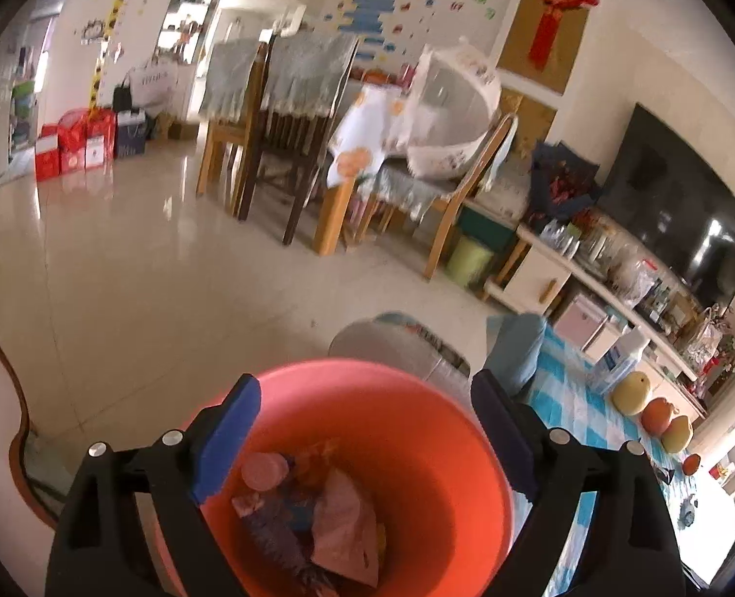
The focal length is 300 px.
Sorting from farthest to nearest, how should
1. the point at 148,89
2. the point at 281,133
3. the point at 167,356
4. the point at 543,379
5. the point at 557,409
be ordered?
1. the point at 148,89
2. the point at 281,133
3. the point at 167,356
4. the point at 543,379
5. the point at 557,409

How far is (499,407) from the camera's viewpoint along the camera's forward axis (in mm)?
84

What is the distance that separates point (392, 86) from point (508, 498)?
4.510ft

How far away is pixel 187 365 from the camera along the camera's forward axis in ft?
2.266

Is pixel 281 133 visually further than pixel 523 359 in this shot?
Yes

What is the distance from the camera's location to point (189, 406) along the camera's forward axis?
60.5 centimetres

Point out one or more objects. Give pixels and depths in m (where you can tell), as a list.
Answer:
- dark television (676,207)
- collected trash (316,518)
- pink bin (443,445): 0.213 m

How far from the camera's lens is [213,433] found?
0.070 m

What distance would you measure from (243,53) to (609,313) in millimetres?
2114

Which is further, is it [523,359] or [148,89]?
[148,89]

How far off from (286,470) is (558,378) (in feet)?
1.306

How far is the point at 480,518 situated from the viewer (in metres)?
0.164

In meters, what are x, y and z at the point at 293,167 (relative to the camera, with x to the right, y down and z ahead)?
(-0.337, -0.596, 1.233)

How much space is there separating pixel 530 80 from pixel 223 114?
159.4 cm

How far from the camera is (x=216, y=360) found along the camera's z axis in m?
0.739

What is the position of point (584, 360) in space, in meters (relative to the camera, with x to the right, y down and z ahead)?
(0.418, 0.121, 0.453)

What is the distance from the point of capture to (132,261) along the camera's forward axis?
898mm

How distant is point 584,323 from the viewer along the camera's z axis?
45.07 inches
